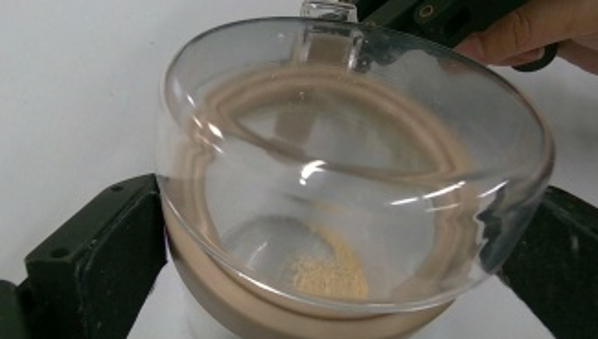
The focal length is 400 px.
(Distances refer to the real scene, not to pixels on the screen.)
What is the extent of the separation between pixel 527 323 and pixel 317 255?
0.158 m

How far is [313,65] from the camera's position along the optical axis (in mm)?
100

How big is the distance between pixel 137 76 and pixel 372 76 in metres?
0.173

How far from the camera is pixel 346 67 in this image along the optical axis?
10.1 centimetres

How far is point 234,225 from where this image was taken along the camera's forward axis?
7.5 centimetres

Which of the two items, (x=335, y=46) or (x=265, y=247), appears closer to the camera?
(x=265, y=247)

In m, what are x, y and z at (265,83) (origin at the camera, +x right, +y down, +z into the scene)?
(-0.008, -0.020, 0.093)

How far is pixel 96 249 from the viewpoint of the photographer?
0.068 meters

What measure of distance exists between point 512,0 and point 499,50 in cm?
2.8

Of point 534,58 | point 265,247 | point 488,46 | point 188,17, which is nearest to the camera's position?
point 265,247

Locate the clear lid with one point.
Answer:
[357,135]

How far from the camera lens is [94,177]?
0.189 meters

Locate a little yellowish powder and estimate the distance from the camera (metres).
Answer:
(330, 268), 0.073 metres

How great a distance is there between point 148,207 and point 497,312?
16.8 cm

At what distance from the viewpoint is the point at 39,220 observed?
0.172m

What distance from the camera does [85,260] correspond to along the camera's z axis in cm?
6.5

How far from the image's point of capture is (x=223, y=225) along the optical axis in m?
0.075

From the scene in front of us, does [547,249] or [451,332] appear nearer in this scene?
[547,249]

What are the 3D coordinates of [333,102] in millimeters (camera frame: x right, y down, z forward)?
(8, -16, 98)
